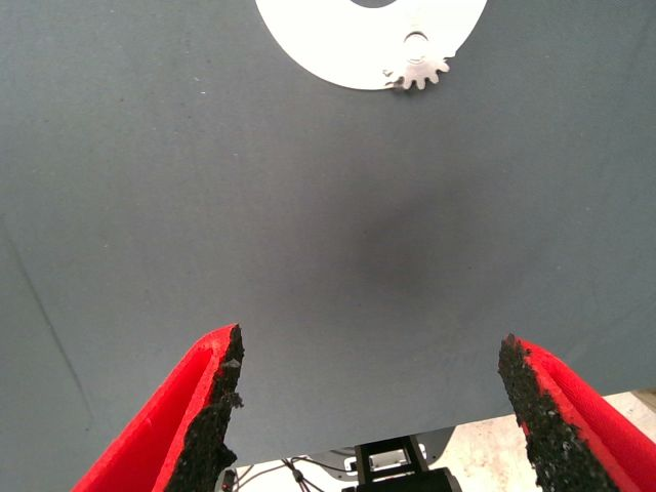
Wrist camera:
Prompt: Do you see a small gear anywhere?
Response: yes

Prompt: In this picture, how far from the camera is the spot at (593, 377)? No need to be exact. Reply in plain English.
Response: Somewhere near 336 mm.

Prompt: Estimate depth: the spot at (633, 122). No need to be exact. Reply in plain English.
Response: 270 mm, roughly.

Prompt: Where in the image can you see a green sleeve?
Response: No green sleeve in view, so I can't say.

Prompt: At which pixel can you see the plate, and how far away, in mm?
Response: (338, 42), 239 mm

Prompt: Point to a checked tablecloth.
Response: This image doesn't seem to have a checked tablecloth in it.

